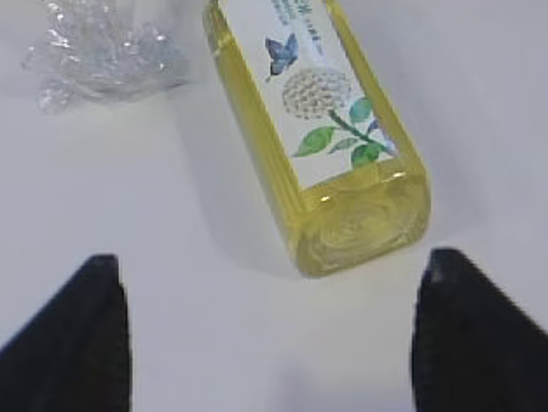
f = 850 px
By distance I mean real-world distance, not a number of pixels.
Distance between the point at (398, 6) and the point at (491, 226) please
13.5 centimetres
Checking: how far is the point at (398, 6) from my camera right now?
44.2 centimetres
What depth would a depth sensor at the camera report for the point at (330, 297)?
36.5 centimetres
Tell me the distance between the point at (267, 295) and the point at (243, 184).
5.6 centimetres
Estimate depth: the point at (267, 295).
36.8 centimetres
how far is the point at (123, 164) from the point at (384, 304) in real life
14.0 centimetres
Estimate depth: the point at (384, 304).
36.1 centimetres
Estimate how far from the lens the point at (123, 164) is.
40.8 centimetres
